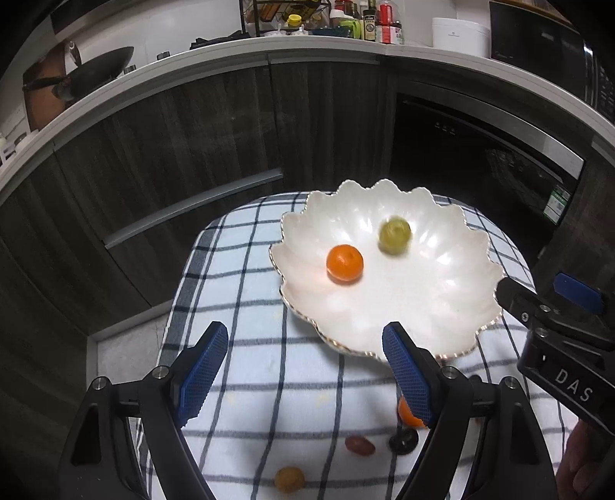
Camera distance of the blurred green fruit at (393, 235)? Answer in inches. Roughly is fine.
approx. 12 in

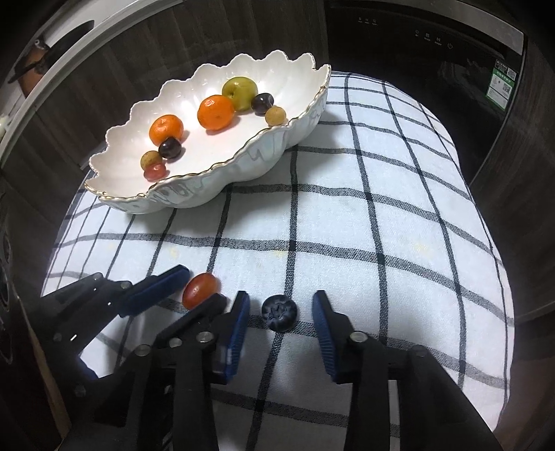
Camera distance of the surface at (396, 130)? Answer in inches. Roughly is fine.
approx. 7 in

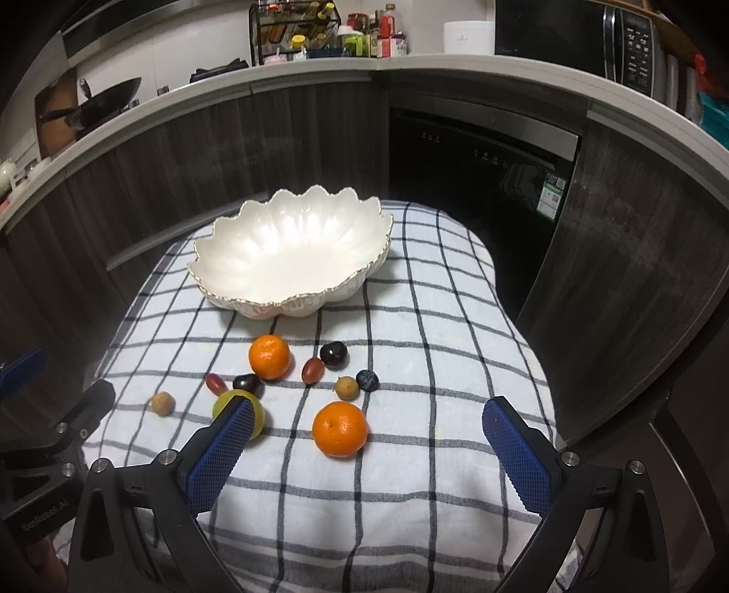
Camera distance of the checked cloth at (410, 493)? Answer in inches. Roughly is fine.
approx. 7 in

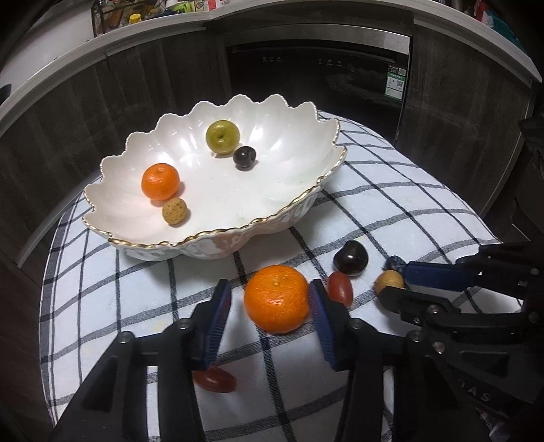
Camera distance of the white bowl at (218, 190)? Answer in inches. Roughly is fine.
approx. 9 in

